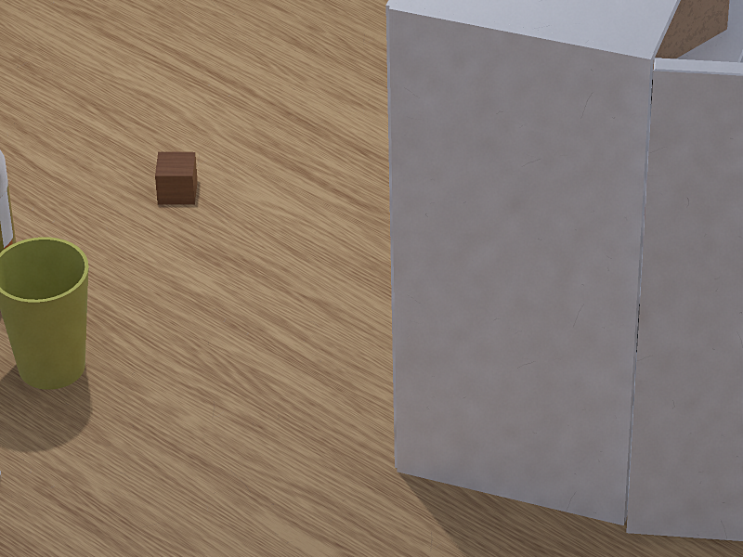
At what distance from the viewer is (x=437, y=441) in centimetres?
224.8

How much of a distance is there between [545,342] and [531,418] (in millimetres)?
83

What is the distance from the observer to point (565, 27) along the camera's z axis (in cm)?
196.5

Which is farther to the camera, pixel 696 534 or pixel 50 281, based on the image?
pixel 50 281

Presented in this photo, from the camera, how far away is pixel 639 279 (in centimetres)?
207.3

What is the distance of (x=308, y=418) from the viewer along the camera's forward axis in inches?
91.87

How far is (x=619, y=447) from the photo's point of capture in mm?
2184

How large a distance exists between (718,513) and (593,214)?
29.7cm

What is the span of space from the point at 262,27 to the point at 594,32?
0.812 m

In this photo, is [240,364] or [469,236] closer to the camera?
[469,236]

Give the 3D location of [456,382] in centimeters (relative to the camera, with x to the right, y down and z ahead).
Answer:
(6.5, 7.9, 219.8)

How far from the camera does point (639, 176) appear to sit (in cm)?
200.5

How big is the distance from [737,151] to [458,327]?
294 millimetres

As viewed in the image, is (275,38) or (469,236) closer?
(469,236)

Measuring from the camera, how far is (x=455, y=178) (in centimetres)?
206.4

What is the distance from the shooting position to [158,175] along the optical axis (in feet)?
8.249

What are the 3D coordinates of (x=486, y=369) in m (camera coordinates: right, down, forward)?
(0.087, 0.068, 2.178)
